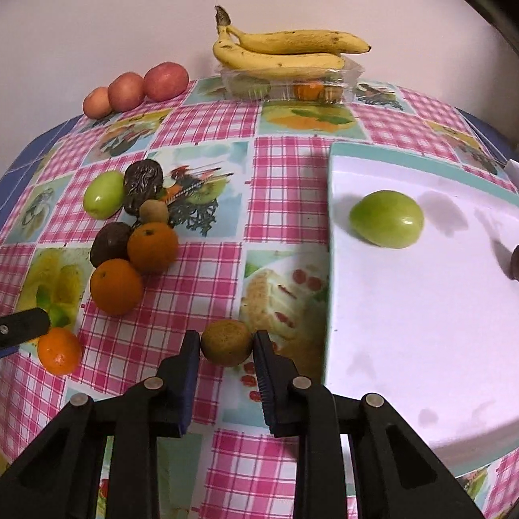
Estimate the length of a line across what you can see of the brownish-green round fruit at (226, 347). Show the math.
Real size ≈ 2.4 cm
Edges: (226, 319), (226, 367)
Apparent size = 367 - 319 = 48 px
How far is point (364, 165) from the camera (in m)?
0.166
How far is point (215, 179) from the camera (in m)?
0.207
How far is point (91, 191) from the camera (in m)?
0.191
